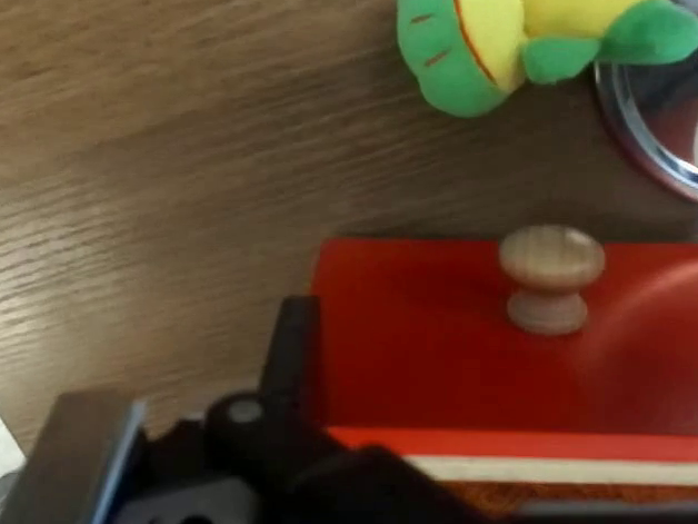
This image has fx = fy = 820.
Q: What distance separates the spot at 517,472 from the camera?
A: 14.9 centimeters
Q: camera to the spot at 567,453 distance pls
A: 14.7 centimeters
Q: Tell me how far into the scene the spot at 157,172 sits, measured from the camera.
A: 24.2 centimeters
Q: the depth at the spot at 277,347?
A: 13.8 centimeters
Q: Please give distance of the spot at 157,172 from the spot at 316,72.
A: 5.7 centimeters
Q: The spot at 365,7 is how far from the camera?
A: 21.4 centimeters
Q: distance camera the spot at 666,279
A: 20.8 centimeters
